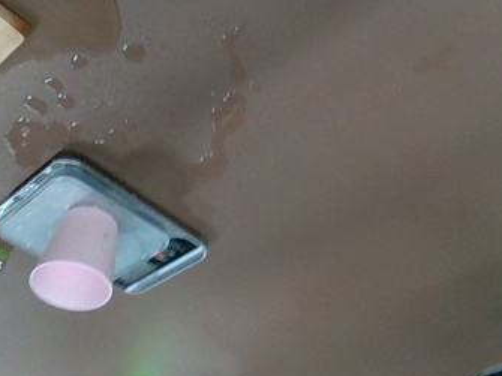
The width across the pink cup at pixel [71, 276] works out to 7 cm.
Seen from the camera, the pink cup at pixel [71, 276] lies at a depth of 54 cm.
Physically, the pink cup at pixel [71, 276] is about 10 cm in length.
